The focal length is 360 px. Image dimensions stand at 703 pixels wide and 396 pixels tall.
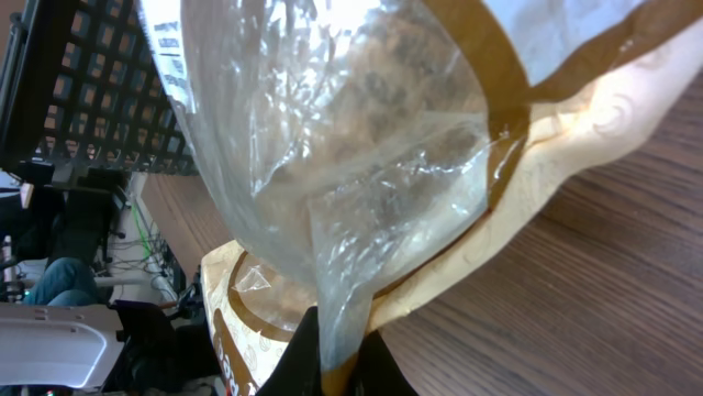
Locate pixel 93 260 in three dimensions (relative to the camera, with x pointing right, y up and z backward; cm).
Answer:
(-239.6, -60.2, -332.5)

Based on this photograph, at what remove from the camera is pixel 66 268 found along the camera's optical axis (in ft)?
6.051

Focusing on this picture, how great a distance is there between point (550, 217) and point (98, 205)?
13.824 ft

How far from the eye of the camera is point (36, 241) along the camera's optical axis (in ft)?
10.246

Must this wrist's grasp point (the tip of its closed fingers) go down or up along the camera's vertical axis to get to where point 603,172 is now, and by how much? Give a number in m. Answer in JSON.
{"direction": "up", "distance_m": 0.052}

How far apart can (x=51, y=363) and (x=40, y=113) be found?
258mm

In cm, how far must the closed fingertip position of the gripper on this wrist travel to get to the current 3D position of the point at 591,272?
22.1

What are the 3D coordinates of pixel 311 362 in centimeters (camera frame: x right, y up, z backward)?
(-0.7, -3.1, -6.7)

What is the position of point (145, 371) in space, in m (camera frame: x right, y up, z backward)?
(-0.213, -0.184, -0.371)

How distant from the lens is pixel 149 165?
0.507 meters

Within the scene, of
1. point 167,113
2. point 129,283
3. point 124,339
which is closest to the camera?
point 124,339

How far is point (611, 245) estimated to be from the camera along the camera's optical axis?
0.772 feet

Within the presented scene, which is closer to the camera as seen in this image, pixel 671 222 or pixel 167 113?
pixel 671 222

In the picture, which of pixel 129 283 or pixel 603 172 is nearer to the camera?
pixel 603 172

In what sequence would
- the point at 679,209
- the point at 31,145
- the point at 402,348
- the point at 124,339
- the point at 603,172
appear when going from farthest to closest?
the point at 31,145 → the point at 124,339 → the point at 402,348 → the point at 603,172 → the point at 679,209

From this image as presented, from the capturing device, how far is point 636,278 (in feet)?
0.734

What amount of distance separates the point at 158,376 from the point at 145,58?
37.6 cm

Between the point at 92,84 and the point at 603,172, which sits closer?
the point at 603,172

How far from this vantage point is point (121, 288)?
10.261ft

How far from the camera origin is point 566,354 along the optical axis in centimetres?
24.1

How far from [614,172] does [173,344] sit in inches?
17.52

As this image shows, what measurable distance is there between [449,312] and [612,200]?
0.482ft

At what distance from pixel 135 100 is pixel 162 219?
35.5 cm

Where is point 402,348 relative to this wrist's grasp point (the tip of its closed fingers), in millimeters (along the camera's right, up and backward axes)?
(50, -104, -230)

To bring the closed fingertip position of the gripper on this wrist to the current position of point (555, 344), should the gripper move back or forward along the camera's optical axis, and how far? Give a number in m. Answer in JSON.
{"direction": "forward", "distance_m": 0.152}

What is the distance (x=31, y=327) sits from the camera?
30.6cm

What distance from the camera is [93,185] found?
3.573 m
